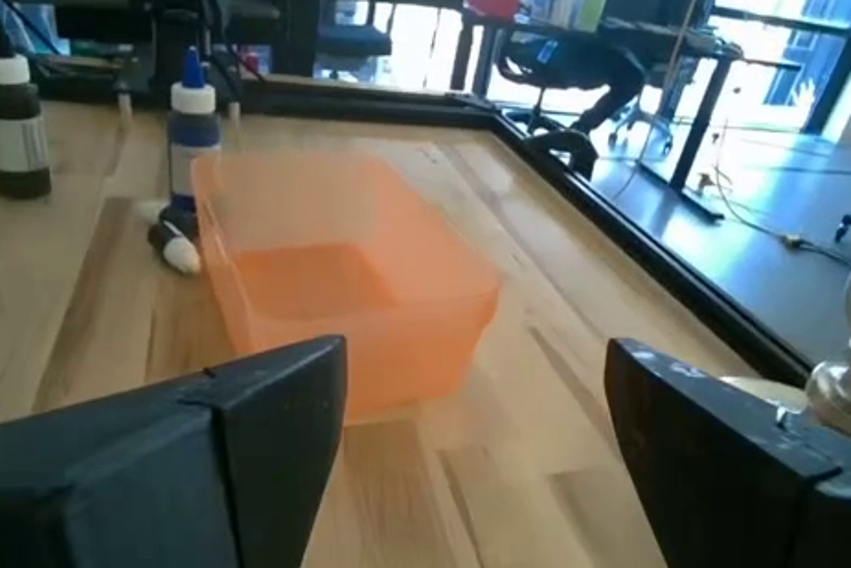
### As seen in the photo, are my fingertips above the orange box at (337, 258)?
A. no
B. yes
A

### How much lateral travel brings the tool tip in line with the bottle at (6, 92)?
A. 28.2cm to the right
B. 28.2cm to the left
B

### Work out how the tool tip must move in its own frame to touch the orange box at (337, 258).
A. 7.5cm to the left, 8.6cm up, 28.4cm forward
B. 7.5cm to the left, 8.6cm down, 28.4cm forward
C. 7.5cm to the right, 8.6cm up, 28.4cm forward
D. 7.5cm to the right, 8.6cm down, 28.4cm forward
B

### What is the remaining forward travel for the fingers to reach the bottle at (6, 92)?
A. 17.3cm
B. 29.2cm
B

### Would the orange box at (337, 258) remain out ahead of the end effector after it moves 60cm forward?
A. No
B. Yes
A

